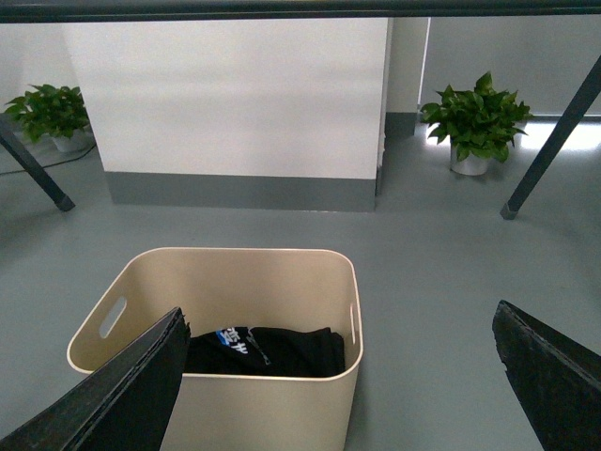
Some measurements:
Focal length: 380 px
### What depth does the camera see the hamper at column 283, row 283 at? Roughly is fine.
646 mm.

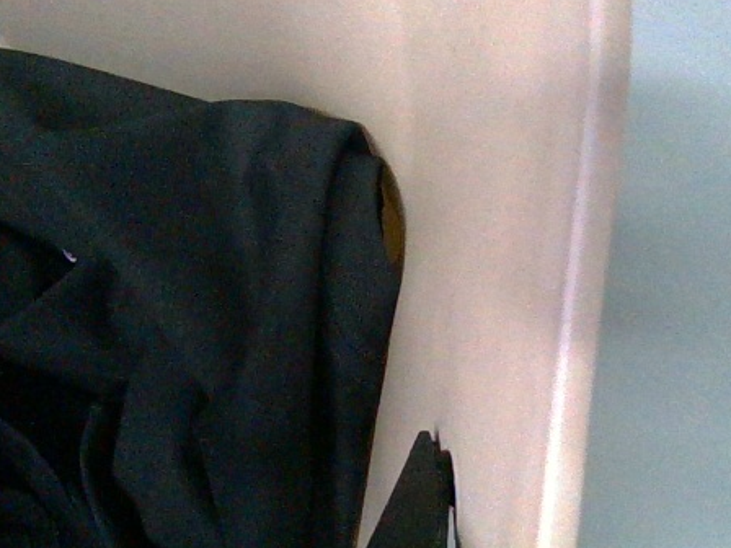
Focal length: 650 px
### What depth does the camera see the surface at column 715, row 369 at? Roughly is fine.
328 mm.

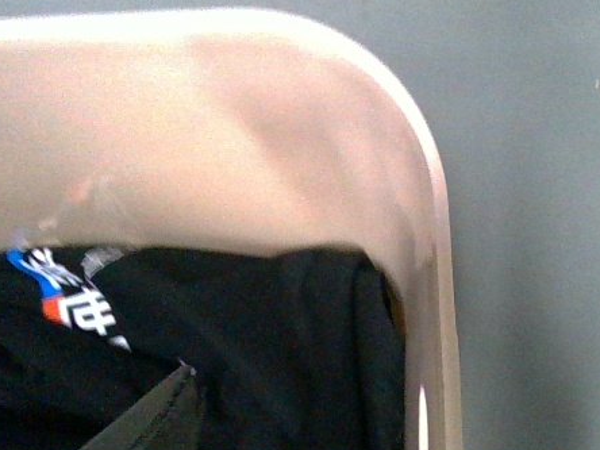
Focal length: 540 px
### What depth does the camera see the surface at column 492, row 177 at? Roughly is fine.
328 mm.

